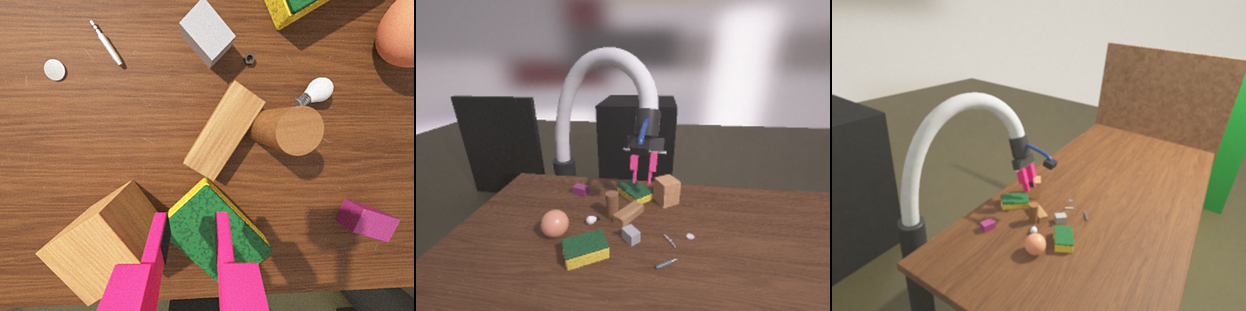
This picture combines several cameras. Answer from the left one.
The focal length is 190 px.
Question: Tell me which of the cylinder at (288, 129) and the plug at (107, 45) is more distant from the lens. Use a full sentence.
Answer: Seen from the camera, of the cylinder at (288, 129) and the plug at (107, 45) the further one is the plug.

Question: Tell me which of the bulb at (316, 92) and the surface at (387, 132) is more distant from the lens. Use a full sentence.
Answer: Seen from the camera, of the bulb at (316, 92) and the surface at (387, 132) the further one is the surface at (387, 132).

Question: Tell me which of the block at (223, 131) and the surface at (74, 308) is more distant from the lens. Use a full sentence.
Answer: Seen from the camera, of the block at (223, 131) and the surface at (74, 308) the further one is the surface at (74, 308).

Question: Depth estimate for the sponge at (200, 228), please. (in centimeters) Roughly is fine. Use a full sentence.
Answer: The z-distance from the camera to the sponge at (200, 228) is 19 cm.

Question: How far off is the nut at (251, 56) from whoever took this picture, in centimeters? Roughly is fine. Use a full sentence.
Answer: Relative to the camera, the nut at (251, 56) sits at a depth of 19 cm.

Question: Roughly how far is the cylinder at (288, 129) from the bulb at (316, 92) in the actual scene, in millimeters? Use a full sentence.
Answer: The distance separating the cylinder at (288, 129) and the bulb at (316, 92) is roughly 84 mm.

